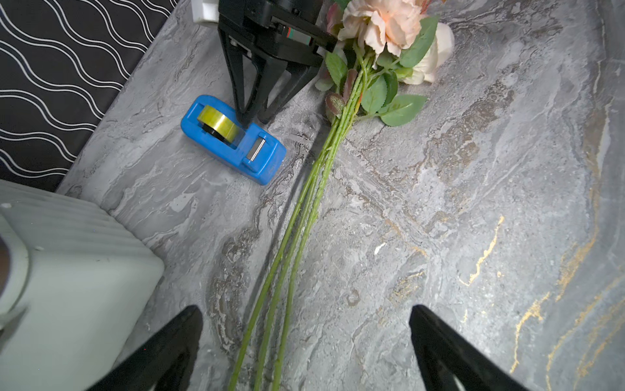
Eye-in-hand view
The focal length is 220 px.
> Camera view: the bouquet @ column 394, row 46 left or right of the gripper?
Right.
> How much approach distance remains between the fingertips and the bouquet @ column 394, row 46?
16.8 cm.
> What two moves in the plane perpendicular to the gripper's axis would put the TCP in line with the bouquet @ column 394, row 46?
Right 7.8 cm, up 10.3 cm.
